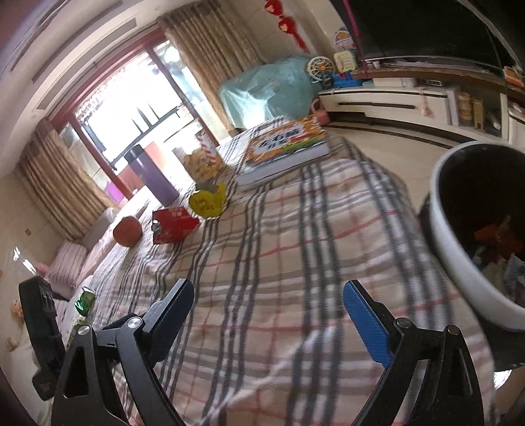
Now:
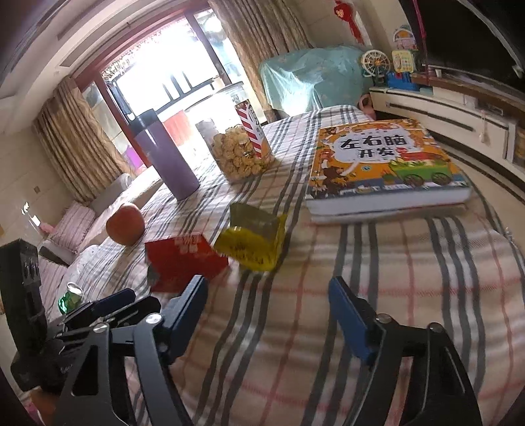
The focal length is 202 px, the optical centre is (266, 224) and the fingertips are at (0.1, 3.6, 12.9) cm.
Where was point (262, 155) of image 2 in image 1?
[216, 163]
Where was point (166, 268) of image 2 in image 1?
[165, 224]
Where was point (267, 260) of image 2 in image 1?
[215, 205]
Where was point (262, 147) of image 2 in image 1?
[216, 158]
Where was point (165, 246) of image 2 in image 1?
[164, 212]
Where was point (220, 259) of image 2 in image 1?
[194, 220]
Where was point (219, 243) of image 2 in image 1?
[190, 202]
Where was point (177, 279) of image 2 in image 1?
[171, 229]
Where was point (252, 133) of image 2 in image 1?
[207, 150]
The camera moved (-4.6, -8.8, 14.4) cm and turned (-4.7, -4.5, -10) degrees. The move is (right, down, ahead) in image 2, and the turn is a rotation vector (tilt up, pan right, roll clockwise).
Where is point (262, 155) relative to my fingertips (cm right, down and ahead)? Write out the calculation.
In image 1: (216, 163)
Lens distortion: too large to triangulate
Depth by eye ≈ 30.4 cm
Right of the camera ≈ -0.7 cm
Down from the camera ≈ -10.8 cm
Offset = (right, down, depth) - fingertips = (-0.7, -10.8, 30.4) - (0.1, 3.6, 12.9) = (-0.8, -14.4, 17.5) cm
Would the fingertips close on that exact spot? no
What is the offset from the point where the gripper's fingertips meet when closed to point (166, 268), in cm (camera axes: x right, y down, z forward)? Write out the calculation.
In image 1: (165, 224)
Lens distortion: too large to triangulate
Depth by eye ≈ 15.3 cm
Right of the camera ≈ -8.4 cm
Down from the camera ≈ 3.7 cm
Offset = (right, down, depth) - fingertips = (-8.4, 3.7, 15.3) - (0.1, 3.6, 12.9) = (-8.5, 0.1, 2.4) cm
Would the fingertips close on that exact spot? no
